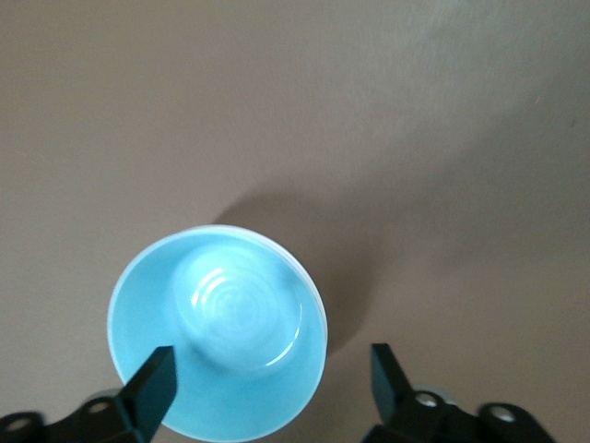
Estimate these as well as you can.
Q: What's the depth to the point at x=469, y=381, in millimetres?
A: approx. 229 millimetres
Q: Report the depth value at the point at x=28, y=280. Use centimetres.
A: approx. 26.2 centimetres
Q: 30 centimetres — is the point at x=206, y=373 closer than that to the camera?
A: yes
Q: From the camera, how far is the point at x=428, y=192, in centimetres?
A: approx. 21.9 centimetres
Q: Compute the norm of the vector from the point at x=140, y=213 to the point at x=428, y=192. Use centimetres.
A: approx. 19.0 centimetres
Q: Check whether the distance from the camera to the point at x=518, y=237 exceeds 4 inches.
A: yes
